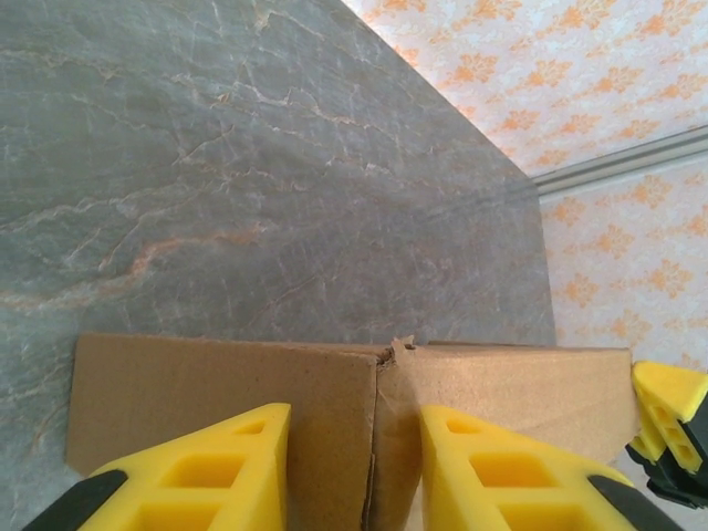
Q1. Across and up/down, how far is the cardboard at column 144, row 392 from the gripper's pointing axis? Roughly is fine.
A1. 7cm left, 3cm down.

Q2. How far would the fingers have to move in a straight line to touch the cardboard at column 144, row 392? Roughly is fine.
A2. 8cm.

